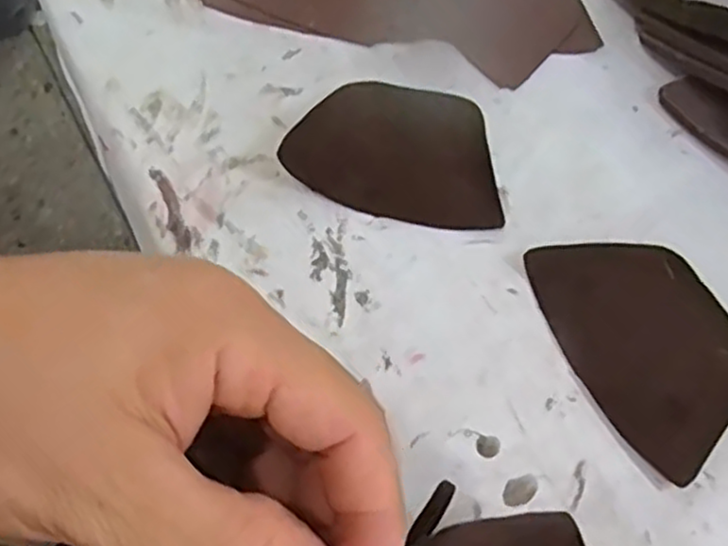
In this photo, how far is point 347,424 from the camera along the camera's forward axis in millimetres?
157

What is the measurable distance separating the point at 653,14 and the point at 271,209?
224 millimetres

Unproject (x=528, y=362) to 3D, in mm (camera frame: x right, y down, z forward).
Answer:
(71, 39, 312)

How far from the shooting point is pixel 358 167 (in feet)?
1.131

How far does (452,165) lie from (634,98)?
108 millimetres

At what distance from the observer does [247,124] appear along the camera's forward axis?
0.367m

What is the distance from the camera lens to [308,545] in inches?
6.01

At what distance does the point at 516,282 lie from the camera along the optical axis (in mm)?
327

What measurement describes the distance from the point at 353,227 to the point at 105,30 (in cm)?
18.3

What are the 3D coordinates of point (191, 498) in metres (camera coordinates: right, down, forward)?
(-0.034, 0.044, 0.144)

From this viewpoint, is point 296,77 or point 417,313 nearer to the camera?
point 417,313

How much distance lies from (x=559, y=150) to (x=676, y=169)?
58mm

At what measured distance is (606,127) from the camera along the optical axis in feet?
1.204

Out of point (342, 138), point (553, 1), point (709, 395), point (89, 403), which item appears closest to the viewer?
point (89, 403)

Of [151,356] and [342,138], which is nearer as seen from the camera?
[151,356]

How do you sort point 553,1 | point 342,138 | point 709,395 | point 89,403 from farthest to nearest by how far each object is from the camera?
point 553,1
point 342,138
point 709,395
point 89,403

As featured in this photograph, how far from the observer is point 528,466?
0.291 metres

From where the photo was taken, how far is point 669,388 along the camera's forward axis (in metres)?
0.302

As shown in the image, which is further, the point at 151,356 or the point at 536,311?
the point at 536,311

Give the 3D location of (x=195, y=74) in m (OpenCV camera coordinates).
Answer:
(-0.087, -0.103, 0.379)

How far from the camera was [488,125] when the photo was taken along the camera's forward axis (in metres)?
0.363

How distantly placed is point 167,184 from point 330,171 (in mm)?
79

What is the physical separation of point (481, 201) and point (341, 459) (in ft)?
0.695
